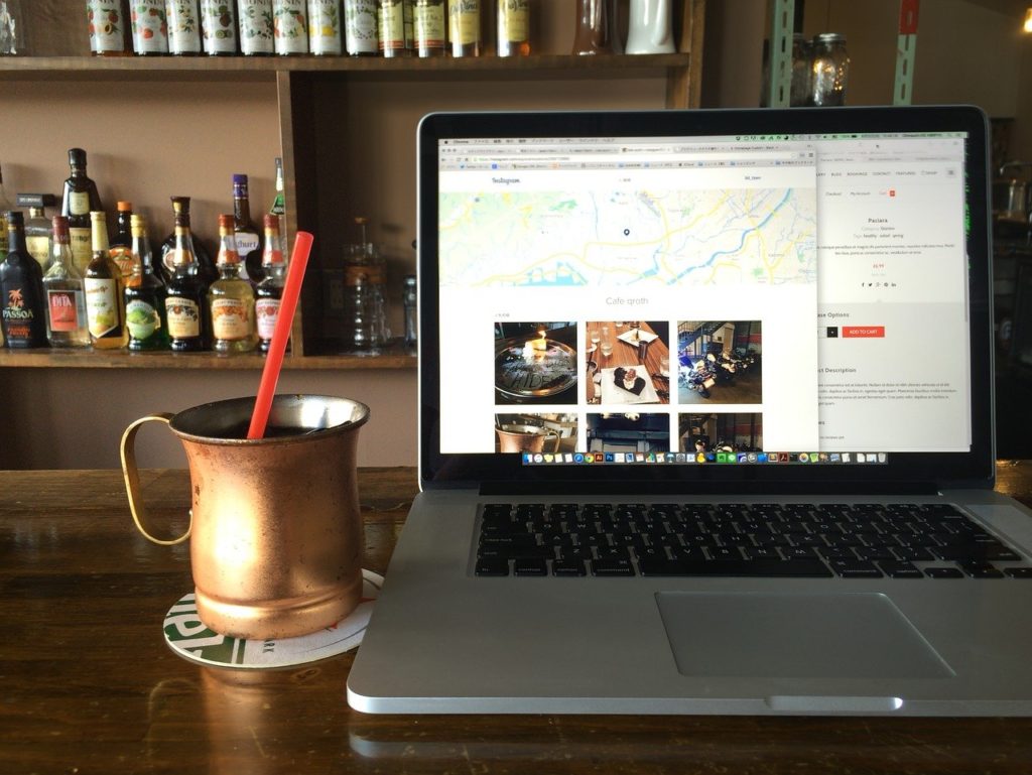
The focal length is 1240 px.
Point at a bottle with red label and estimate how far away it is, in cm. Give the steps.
Location: (66, 293)
Endpoints: (57, 216), (70, 346)
Apparent span = sqrt((70 - 57)**2 + (346 - 216)**2) = 131 px
True span ~ 25.4 cm
Distance from the camera = focal length * true span / apparent span = 1240 * 25.4 / 131 = 240.4 cm
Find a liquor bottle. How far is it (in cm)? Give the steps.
Location: (185, 292)
Endpoints: (179, 198), (189, 350)
Apparent span = sqrt((189 - 179)**2 + (350 - 198)**2) = 152 px
True span ~ 29.5 cm
Distance from the camera = focal length * true span / apparent span = 1240 * 29.5 / 152 = 240.7 cm
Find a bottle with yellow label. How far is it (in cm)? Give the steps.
Location: (104, 292)
Endpoints: (96, 211), (110, 349)
Apparent span = sqrt((110 - 96)**2 + (349 - 211)**2) = 139 px
True span ~ 26.7 cm
Distance from the camera = focal length * true span / apparent span = 1240 * 26.7 / 139 = 238.2 cm
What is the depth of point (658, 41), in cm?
225.1
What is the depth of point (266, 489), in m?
1.052
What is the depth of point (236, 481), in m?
1.052
